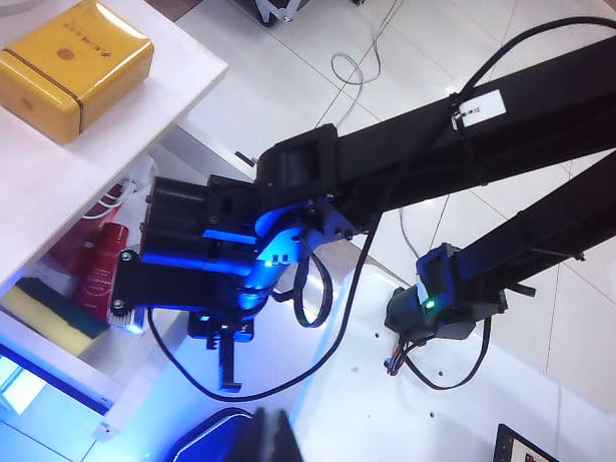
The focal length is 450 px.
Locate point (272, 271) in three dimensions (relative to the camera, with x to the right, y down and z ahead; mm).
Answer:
(-26, 30, 338)

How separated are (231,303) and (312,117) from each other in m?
1.392

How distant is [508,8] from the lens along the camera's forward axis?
2810 mm

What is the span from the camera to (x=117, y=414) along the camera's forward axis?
0.464m

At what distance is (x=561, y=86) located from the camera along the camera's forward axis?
222 millimetres

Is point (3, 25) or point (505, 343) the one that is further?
point (505, 343)

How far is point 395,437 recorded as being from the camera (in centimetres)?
47.9

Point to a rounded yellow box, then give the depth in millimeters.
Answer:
(72,64), 435 millimeters

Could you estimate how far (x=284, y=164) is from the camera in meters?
0.276

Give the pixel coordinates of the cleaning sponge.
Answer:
(46,315)

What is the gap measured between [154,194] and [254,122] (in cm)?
131.0

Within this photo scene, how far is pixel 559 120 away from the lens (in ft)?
0.729

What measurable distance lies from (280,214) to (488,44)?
2648 millimetres

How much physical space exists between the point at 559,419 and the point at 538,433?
0.156 ft

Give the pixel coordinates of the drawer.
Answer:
[61,379]

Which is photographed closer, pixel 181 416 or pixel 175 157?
pixel 175 157

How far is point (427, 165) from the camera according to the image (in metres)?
0.245

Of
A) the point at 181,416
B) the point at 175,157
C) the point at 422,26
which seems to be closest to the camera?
the point at 175,157

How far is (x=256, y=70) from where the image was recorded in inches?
65.25

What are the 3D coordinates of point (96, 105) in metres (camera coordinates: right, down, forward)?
(-0.210, -0.125, 0.459)
